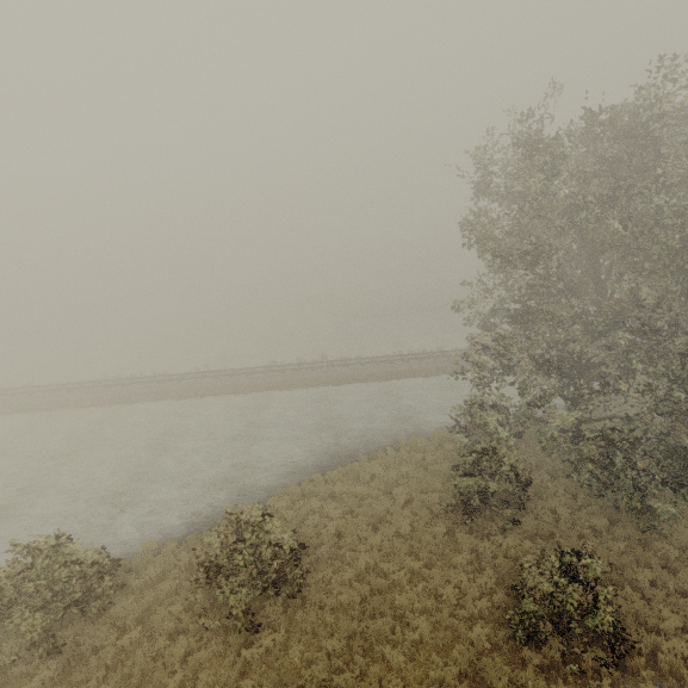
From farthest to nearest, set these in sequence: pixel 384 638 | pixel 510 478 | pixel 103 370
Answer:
pixel 103 370 → pixel 510 478 → pixel 384 638

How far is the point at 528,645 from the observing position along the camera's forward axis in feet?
33.1

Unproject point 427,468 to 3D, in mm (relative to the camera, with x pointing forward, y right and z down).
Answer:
(18512, 4087, 6061)

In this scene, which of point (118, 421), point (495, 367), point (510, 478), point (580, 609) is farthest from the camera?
point (118, 421)

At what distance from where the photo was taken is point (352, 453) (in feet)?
67.8

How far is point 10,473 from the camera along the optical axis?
21.2 m

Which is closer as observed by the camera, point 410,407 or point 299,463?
point 299,463

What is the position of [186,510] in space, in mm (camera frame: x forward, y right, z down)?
(16870, -6833, 7293)

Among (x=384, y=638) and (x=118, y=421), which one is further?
(x=118, y=421)

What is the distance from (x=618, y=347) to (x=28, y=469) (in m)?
29.9

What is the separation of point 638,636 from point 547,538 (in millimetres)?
3745

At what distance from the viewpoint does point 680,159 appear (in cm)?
1135

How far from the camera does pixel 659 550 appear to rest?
12238mm

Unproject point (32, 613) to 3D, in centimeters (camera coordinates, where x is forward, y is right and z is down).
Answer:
(981, -777, 675)

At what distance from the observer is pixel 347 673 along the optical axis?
9.08 meters

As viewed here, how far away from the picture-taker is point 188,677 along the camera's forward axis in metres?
9.82

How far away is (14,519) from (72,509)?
7.32 ft

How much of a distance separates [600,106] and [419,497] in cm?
1537

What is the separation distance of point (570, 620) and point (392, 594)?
479 cm

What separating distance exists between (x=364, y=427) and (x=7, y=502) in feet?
59.4

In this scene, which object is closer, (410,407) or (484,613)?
(484,613)
